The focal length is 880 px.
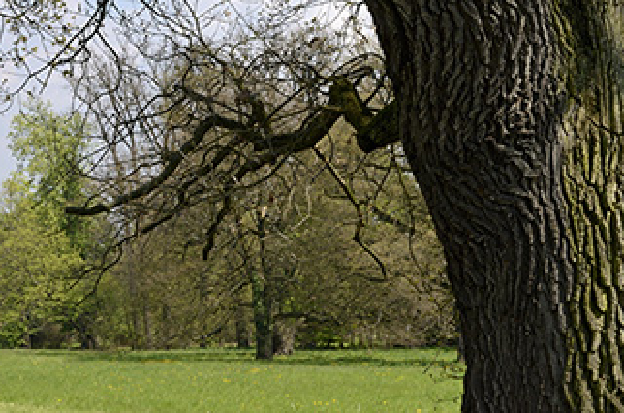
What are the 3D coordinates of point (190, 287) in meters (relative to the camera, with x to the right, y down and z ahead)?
(-4.03, 2.72, 29.23)

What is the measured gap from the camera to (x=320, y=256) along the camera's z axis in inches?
1144

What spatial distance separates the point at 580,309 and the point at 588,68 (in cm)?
130

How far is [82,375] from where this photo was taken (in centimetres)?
2361

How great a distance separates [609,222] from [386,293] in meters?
21.7

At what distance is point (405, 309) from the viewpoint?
2615 cm

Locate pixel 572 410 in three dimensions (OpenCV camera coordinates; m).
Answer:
(1.36, 1.06, 4.57)

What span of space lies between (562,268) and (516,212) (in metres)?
0.38

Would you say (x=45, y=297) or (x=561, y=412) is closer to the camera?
(x=561, y=412)

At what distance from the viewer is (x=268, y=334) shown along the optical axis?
31448 mm

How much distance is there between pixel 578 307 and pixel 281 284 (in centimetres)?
2449

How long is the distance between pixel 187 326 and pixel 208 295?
9315mm

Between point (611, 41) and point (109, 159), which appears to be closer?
point (611, 41)

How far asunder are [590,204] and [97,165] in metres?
3.90

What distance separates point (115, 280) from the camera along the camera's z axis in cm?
4087

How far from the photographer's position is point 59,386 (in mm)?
20434

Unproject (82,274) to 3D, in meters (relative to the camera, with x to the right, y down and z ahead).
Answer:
(-1.91, 0.57, 7.29)

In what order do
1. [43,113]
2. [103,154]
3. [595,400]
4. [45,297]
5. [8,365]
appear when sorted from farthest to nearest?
1. [45,297]
2. [43,113]
3. [8,365]
4. [103,154]
5. [595,400]

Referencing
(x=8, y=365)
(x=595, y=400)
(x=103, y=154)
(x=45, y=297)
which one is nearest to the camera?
(x=595, y=400)

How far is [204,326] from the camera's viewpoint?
34.0m

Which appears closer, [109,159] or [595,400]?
[595,400]

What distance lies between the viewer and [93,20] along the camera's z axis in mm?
7243

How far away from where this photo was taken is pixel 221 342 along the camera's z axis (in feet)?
151
